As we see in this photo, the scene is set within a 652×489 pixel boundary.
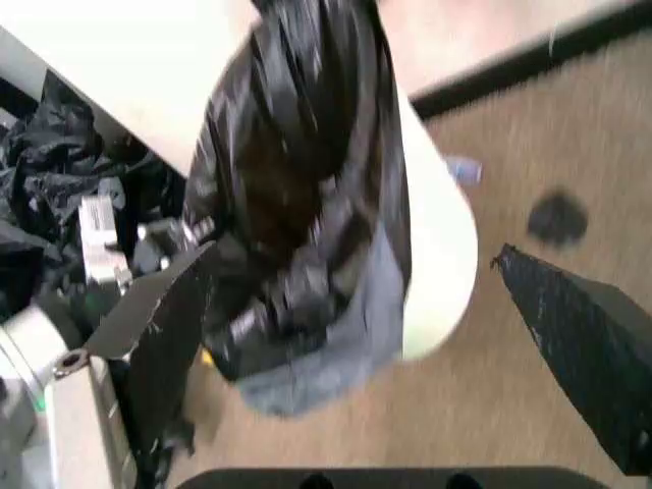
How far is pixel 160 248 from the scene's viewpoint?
29.7 centimetres

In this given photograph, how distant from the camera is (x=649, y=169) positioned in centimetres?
39.0

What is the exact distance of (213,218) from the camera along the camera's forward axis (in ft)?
1.159

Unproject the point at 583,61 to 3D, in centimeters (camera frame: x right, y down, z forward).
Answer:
(37.9, -19.9, 47.3)

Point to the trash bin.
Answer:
[295,224]

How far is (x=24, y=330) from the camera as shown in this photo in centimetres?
24.9

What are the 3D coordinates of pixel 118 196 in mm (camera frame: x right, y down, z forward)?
(-486, -88, 787)

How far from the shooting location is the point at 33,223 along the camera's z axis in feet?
2.466

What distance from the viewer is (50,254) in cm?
73.2

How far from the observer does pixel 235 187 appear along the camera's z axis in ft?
1.130

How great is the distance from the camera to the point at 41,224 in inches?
29.57
